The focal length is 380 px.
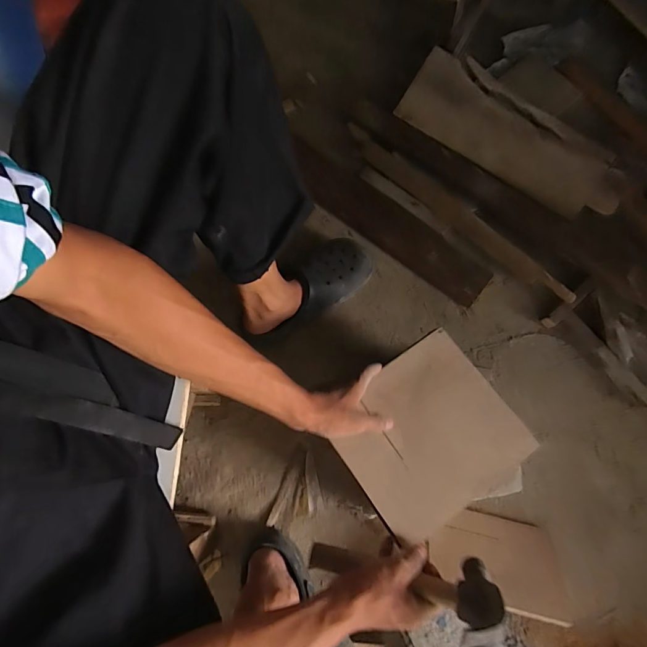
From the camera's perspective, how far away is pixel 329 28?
0.936 metres

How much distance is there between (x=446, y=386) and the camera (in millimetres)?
522

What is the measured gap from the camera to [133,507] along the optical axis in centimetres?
35.6

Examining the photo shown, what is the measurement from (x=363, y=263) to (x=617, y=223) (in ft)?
1.673

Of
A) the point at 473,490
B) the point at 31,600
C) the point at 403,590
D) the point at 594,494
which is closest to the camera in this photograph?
the point at 31,600

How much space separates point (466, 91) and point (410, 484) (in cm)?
73.8

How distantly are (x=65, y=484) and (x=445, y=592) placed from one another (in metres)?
0.396

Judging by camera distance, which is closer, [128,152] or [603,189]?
[128,152]

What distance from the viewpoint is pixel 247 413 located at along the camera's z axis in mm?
714

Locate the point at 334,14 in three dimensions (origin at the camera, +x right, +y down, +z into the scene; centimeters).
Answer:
(2.7, -73.7, 91.6)

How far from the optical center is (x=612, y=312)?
0.706 m

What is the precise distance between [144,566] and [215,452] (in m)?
0.325

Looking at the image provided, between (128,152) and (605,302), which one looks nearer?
(128,152)

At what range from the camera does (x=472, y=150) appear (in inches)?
30.52

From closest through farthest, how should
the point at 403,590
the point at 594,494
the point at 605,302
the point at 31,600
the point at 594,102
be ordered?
the point at 31,600, the point at 403,590, the point at 594,494, the point at 605,302, the point at 594,102

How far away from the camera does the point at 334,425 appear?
17.03 inches

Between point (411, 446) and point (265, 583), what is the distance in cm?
27.4

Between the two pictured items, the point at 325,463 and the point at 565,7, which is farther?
the point at 565,7

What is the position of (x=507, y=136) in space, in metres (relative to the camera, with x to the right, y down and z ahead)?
(0.365, -0.371, 0.764)

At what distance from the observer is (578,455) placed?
661 mm

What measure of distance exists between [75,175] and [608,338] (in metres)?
0.803

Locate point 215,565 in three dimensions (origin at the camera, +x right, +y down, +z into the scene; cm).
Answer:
(-17.6, 39.5, 62.5)

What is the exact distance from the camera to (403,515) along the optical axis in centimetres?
47.9
